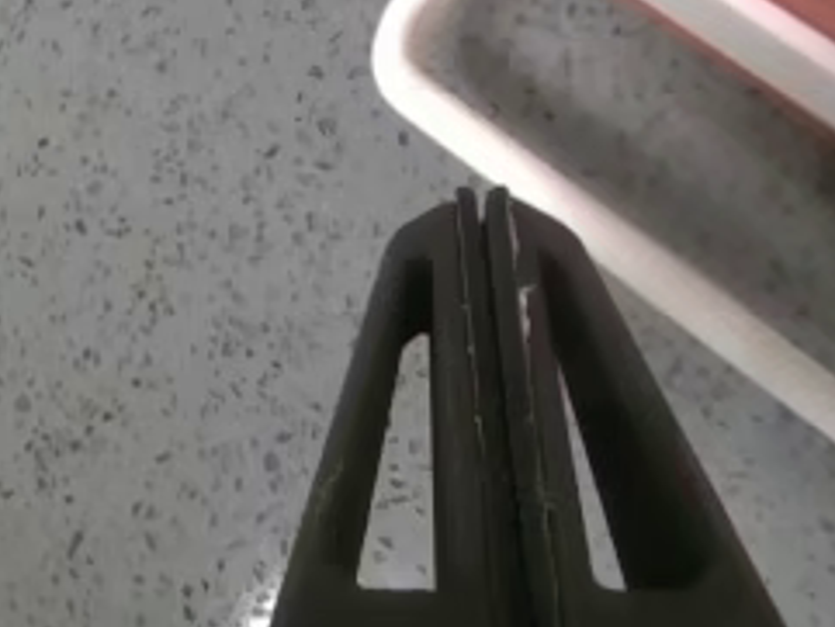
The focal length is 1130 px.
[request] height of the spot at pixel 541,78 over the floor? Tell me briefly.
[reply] It's 0.0 centimeters up.
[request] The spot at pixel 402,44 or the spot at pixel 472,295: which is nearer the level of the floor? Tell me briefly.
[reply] It's the spot at pixel 402,44.
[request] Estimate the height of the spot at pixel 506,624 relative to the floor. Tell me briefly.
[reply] Its height is 18.2 centimeters.
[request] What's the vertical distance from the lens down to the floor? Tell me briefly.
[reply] It's 25.8 centimeters up.
